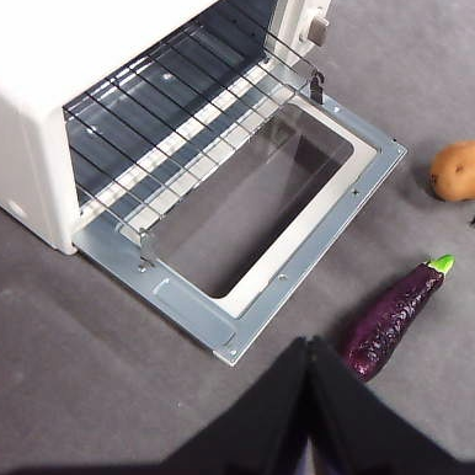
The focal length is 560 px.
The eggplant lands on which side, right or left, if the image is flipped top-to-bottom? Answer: Right.
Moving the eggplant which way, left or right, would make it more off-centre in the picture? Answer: Right.
